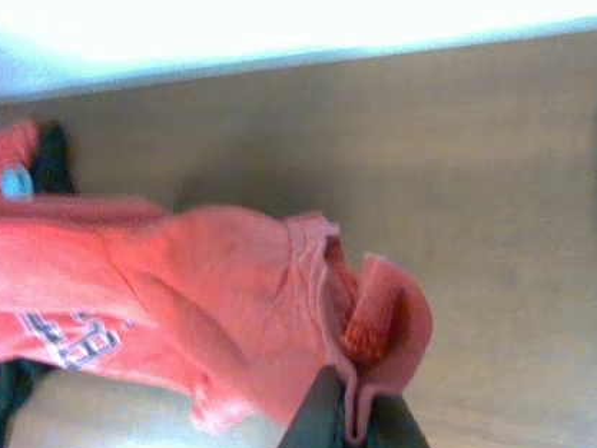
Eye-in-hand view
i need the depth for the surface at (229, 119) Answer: The camera is 60.5 centimeters from the surface at (229, 119).
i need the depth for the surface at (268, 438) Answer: The camera is 49.0 centimeters from the surface at (268, 438).
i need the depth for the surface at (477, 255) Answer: The camera is 43.3 centimeters from the surface at (477, 255).
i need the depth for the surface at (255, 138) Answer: The camera is 58.1 centimeters from the surface at (255, 138).
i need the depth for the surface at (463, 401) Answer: The camera is 41.2 centimeters from the surface at (463, 401).
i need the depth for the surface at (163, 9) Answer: The camera is 53.3 centimeters from the surface at (163, 9).
